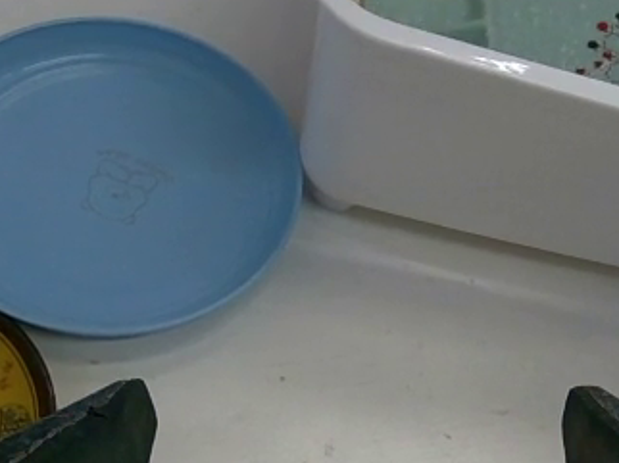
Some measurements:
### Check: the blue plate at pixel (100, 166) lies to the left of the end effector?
yes

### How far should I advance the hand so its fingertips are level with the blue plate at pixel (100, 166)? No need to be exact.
Estimated 25 cm.

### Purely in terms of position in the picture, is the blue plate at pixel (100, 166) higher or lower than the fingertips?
The blue plate at pixel (100, 166) is higher in the picture.

